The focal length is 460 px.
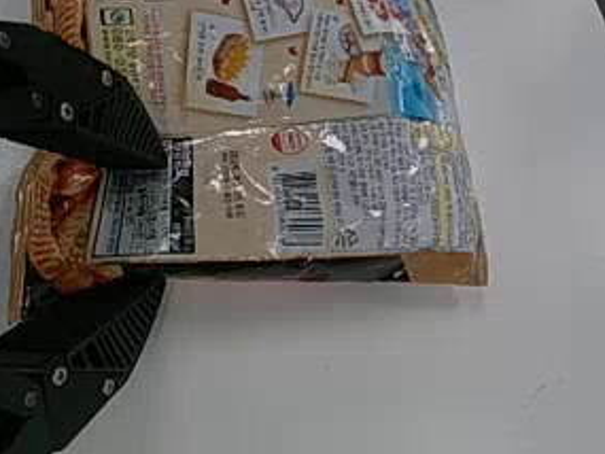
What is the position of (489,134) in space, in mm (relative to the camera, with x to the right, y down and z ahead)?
(129, -64, 315)

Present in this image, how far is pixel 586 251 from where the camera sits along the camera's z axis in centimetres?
30.5

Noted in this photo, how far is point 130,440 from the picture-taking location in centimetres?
16.8

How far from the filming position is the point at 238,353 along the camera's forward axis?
0.639 ft

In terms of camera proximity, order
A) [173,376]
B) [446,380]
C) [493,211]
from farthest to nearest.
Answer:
[493,211]
[446,380]
[173,376]

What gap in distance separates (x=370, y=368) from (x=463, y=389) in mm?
54

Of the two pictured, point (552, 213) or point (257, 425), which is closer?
point (257, 425)

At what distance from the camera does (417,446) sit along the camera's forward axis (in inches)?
8.13

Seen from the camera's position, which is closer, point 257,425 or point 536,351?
point 257,425

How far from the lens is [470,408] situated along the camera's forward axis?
22.4 centimetres

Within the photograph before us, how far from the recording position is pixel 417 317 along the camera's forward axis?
234mm

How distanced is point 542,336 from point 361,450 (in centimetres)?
13.4

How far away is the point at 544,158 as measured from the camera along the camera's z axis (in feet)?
1.07

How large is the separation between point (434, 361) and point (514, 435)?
0.186 ft

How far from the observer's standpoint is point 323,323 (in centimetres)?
21.4

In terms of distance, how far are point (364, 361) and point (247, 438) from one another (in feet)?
0.21

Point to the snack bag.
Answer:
[336, 181]

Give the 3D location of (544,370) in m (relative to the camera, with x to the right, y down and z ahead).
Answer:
(0.135, 0.080, 0.251)
